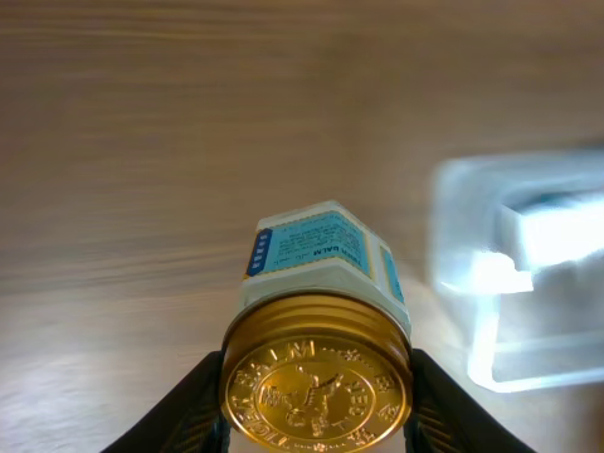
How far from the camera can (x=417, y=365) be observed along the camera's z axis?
8.3 centimetres

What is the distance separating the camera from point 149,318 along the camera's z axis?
0.314 m

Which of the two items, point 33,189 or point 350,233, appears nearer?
point 350,233

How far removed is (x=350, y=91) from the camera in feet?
0.891

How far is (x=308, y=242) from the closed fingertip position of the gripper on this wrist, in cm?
3.1

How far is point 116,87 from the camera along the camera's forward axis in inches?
10.29

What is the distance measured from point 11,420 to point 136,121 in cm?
26.5

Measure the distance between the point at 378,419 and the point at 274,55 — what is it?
0.236 metres

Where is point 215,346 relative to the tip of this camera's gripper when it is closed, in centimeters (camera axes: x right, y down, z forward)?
(-7.2, 6.1, 23.2)

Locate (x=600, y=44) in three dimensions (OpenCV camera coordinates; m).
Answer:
(0.208, -0.127, 0.272)

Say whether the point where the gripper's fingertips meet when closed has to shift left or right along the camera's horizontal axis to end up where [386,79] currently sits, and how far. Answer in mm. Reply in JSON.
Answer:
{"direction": "right", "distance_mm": 53}

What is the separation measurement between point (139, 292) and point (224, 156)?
0.396 ft

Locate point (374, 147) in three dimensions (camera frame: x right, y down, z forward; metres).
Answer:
(0.051, -0.055, 0.285)

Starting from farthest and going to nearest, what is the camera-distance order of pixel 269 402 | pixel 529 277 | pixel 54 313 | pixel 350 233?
1. pixel 529 277
2. pixel 54 313
3. pixel 350 233
4. pixel 269 402

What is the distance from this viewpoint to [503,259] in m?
0.323

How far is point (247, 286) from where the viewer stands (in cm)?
9.4

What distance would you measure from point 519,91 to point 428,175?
0.279 ft

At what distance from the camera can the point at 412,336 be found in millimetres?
340

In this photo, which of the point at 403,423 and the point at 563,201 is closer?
the point at 403,423

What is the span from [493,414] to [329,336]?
38.6 cm

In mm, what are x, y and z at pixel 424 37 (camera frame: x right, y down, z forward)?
(81, -124, 264)

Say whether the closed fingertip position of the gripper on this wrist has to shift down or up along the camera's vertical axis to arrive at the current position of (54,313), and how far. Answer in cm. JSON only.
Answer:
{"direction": "down", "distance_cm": 3.0}

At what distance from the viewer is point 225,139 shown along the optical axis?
0.276 meters

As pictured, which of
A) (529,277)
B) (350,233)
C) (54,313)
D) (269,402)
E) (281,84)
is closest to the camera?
(269,402)

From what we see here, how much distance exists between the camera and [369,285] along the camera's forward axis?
8.8 cm

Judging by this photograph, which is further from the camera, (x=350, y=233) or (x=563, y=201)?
(x=563, y=201)

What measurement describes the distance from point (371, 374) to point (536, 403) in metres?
0.394
